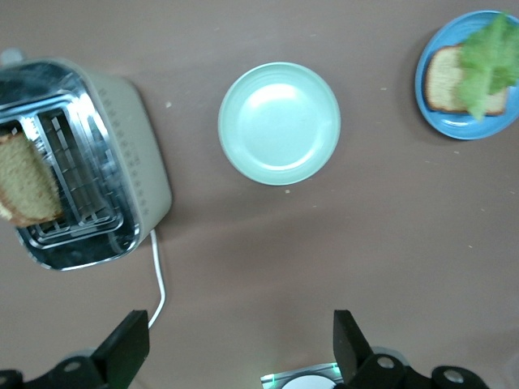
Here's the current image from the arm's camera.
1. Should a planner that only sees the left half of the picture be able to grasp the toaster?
Yes
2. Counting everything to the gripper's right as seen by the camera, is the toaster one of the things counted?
No
